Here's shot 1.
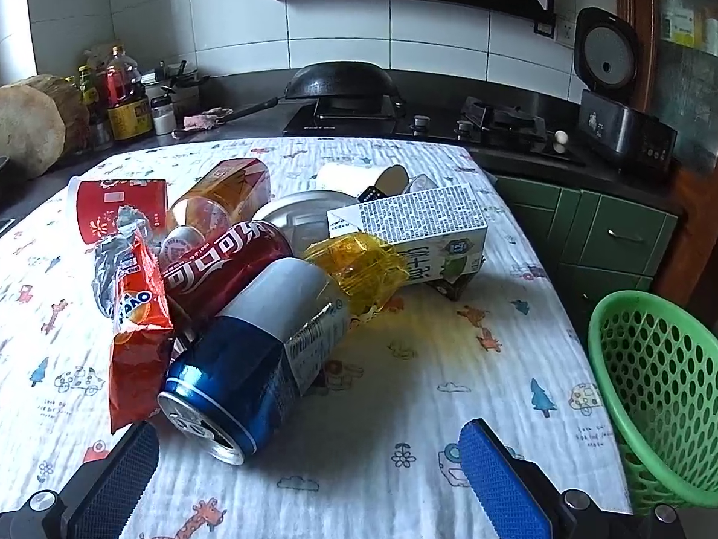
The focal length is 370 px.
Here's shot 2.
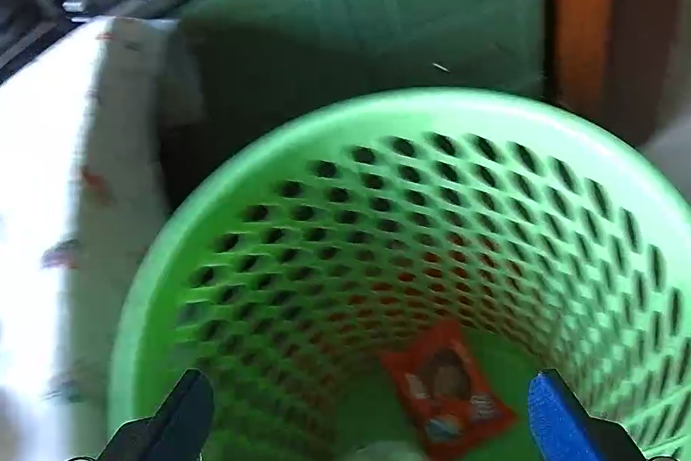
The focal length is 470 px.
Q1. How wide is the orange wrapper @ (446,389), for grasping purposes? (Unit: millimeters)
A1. 71

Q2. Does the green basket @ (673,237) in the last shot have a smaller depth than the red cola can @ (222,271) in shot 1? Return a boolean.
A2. True

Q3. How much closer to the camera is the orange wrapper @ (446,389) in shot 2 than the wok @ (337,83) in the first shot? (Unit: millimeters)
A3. 421

